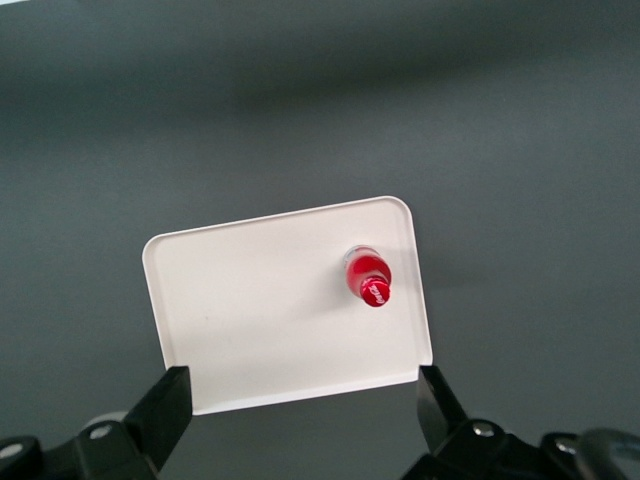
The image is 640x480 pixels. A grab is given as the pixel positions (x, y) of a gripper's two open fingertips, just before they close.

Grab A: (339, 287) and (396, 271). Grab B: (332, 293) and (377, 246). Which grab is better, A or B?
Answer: A

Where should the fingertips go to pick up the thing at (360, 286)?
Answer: [[343, 262], [403, 300]]

